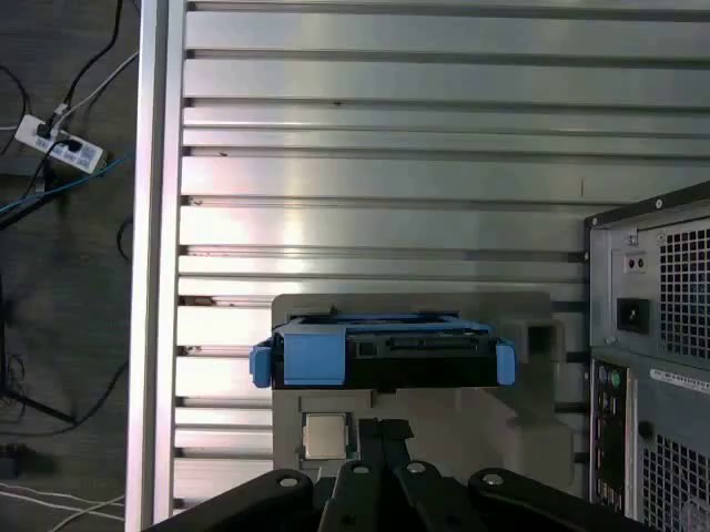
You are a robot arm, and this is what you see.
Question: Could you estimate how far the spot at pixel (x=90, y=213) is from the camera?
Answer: The estimated depth of the spot at pixel (x=90, y=213) from the camera is 1185 mm.

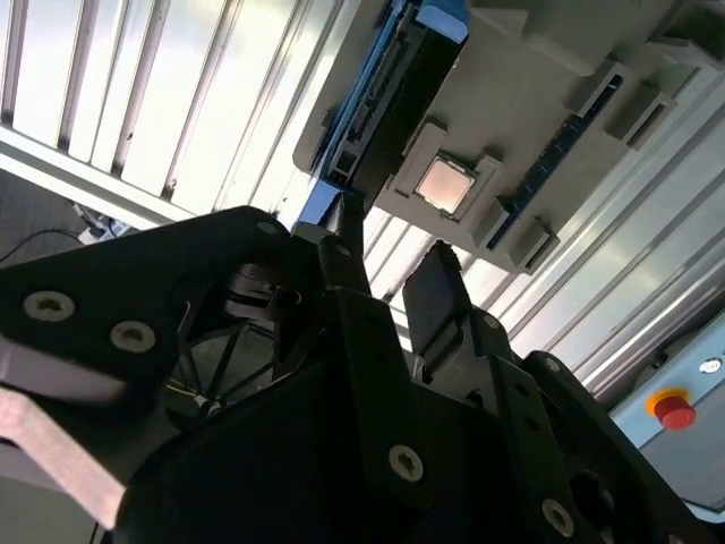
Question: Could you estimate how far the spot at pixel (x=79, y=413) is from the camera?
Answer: The estimated depth of the spot at pixel (x=79, y=413) from the camera is 62 mm.

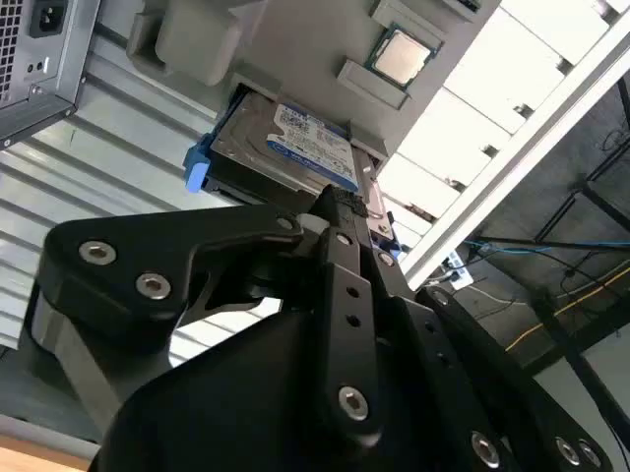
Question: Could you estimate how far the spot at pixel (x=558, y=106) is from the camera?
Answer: The estimated depth of the spot at pixel (x=558, y=106) from the camera is 314 mm.

